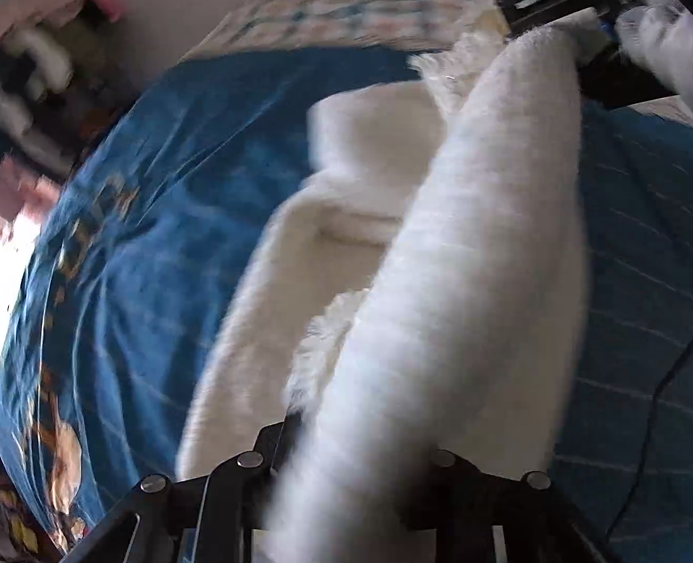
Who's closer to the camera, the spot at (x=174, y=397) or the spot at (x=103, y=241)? spot at (x=174, y=397)
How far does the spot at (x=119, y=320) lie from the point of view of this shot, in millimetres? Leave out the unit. 313
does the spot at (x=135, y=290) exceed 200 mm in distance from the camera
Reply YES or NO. YES.
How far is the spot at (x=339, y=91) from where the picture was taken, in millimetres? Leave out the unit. 401
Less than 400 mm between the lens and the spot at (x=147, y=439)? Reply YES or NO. YES.
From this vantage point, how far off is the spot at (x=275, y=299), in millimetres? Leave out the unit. 267
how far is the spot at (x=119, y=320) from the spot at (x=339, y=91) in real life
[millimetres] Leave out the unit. 416
